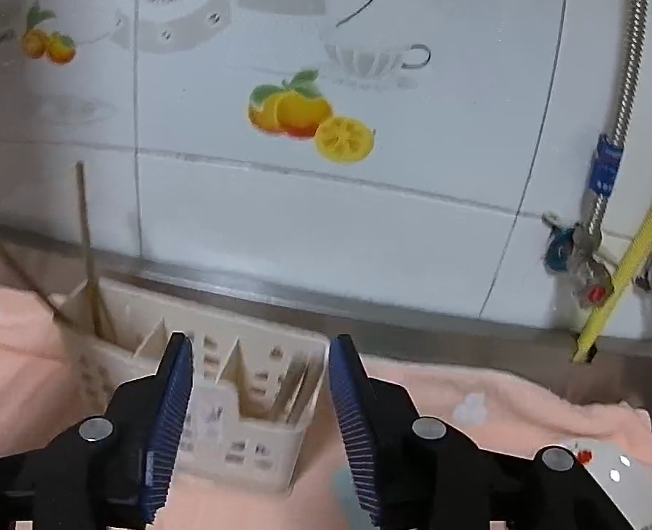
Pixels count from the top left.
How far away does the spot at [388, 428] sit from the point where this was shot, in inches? around 3.5 inches
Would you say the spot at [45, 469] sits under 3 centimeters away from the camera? no
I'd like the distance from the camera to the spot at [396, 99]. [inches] around 12.3 inches
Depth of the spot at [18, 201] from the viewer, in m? around 0.391 meters
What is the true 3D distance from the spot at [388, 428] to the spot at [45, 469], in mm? around 68 millimeters
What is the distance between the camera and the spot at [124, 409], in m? around 0.085 meters
